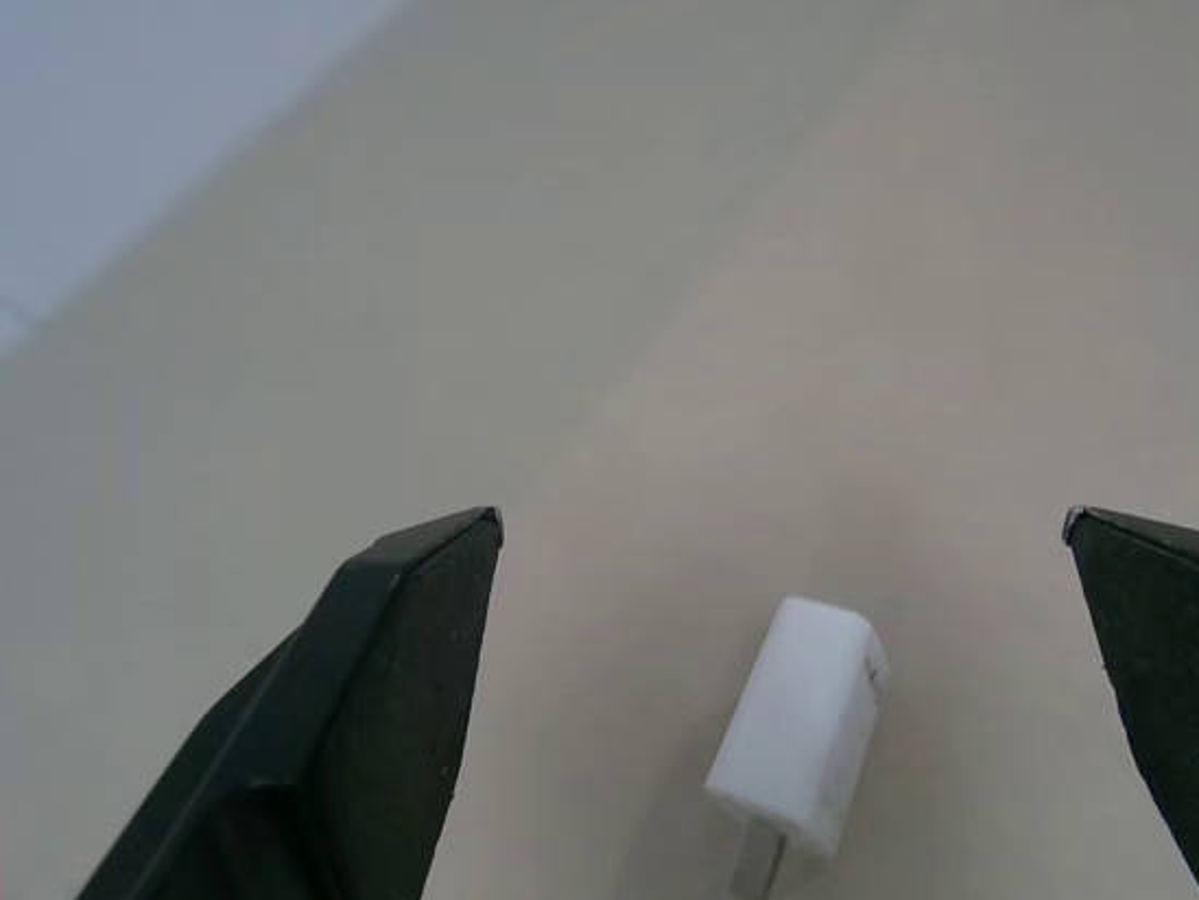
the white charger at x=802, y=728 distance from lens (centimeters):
17.3
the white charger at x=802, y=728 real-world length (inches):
2.7
